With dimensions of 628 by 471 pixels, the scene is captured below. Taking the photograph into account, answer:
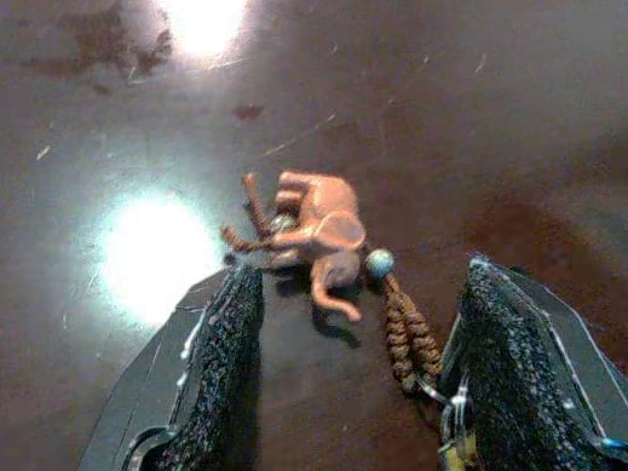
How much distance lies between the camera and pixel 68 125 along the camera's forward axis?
132 millimetres

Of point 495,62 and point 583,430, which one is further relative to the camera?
point 495,62

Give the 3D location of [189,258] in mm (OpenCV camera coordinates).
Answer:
(-31, 6, 121)

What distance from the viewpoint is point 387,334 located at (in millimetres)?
121

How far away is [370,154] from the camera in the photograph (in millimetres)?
146

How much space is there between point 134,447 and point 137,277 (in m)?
0.056

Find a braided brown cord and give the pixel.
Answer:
(398, 326)

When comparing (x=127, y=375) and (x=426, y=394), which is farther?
(x=426, y=394)

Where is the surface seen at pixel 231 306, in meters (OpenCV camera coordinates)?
(-0.015, 0.013, 0.092)

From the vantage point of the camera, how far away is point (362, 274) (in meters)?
0.129

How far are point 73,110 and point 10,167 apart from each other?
23mm

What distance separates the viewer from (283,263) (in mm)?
120

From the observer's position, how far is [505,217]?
0.143 metres

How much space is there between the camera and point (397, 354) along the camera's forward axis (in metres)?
0.117

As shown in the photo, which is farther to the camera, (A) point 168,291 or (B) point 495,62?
(B) point 495,62

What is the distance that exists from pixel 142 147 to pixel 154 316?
0.048 m

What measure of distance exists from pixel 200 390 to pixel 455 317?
0.073 metres

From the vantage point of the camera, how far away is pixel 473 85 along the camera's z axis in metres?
0.164
